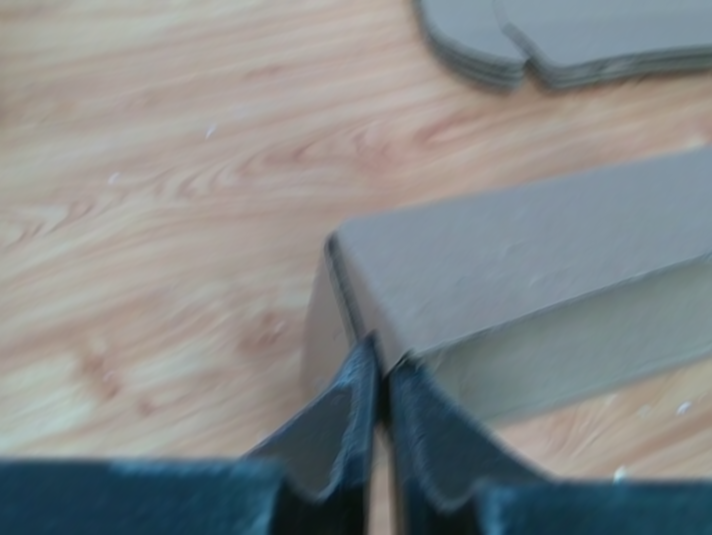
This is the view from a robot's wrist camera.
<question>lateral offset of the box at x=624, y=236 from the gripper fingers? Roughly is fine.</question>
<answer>0.06 m to the right.</answer>
